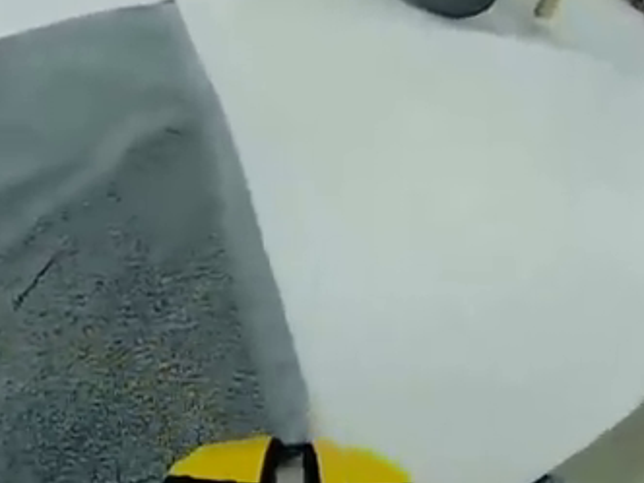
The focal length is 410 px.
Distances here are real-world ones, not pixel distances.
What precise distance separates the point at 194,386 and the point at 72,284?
2.13 inches

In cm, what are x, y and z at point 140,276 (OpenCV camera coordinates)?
(-6.0, 1.2, 12.7)

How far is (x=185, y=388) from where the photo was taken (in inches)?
4.50

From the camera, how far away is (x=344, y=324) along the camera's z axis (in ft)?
0.44

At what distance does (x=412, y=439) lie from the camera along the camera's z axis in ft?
0.39

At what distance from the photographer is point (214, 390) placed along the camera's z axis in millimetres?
116

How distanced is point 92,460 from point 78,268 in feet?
0.21

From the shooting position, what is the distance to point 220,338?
12.4 centimetres

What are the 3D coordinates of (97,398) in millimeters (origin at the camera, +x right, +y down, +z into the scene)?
(-67, 48, 104)

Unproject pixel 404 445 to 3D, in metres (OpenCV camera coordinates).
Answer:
(0.028, 0.065, 0.118)

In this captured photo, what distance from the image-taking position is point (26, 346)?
0.343 feet

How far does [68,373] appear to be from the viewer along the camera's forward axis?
105 millimetres

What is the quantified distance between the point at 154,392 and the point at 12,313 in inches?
2.25

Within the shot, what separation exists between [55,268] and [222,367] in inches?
2.63

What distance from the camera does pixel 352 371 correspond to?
0.13m

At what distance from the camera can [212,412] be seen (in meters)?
0.11

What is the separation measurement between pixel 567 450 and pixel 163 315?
0.505 feet
